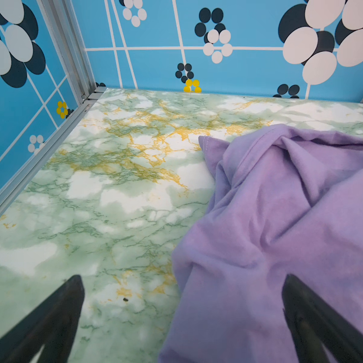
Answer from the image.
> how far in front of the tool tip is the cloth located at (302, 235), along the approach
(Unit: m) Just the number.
0.047
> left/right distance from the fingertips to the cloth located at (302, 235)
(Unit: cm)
8.8 right
